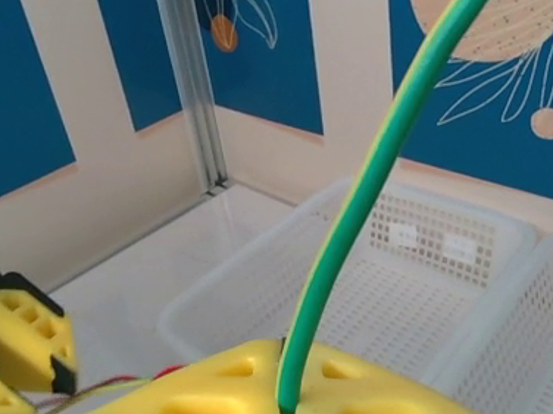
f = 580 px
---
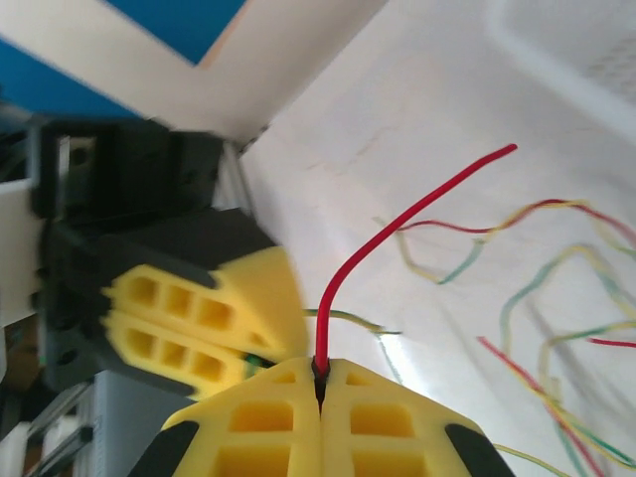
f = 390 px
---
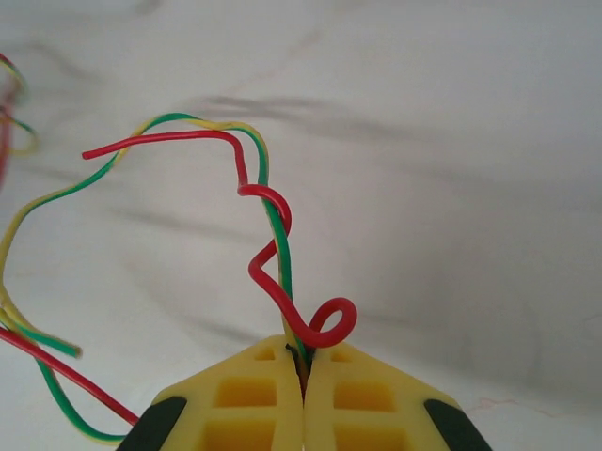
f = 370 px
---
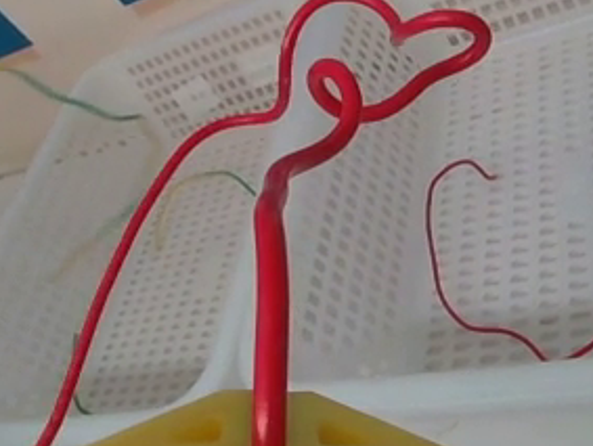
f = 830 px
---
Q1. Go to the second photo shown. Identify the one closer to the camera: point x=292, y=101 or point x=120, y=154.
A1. point x=120, y=154

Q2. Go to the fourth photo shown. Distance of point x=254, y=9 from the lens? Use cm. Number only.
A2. 61.4

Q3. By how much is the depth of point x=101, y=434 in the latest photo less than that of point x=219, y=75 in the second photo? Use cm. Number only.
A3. 23.0

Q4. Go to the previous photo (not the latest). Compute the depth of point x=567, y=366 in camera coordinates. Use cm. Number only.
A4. 12.5

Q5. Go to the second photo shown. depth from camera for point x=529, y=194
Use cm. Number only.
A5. 35.0

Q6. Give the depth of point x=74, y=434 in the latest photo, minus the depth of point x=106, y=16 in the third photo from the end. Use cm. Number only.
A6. -10.4

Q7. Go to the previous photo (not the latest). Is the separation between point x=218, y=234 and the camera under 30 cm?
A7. yes

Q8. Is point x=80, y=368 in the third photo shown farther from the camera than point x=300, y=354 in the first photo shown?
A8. yes

